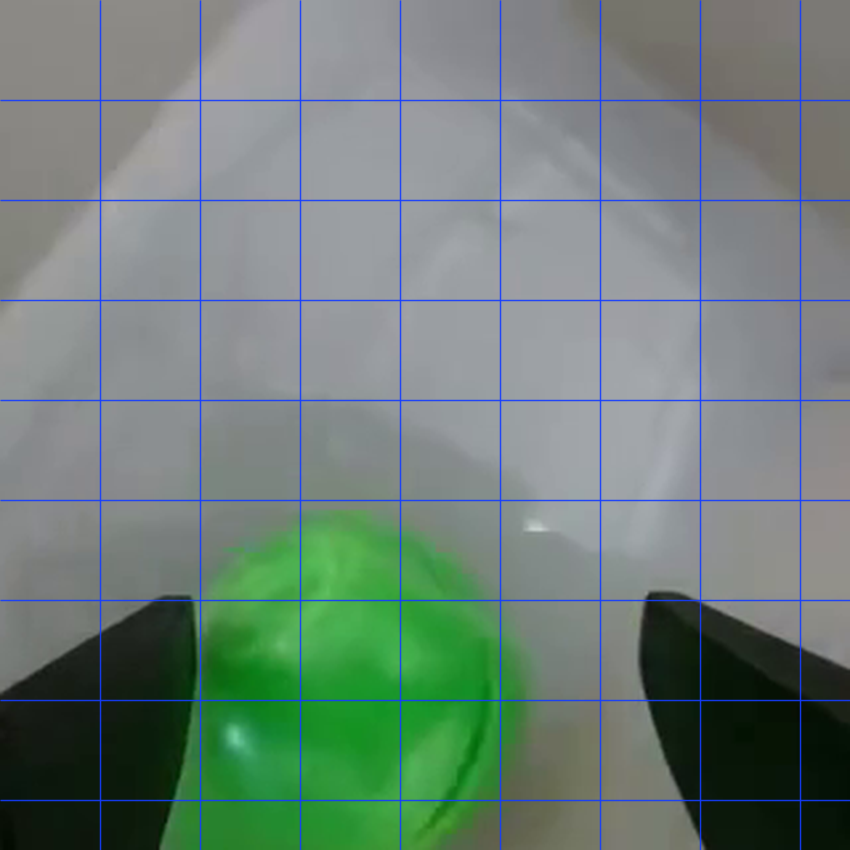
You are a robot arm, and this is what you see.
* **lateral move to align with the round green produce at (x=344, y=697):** 1 centimeter to the left.
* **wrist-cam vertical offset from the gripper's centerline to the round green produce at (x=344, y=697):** 1 centimeter down.
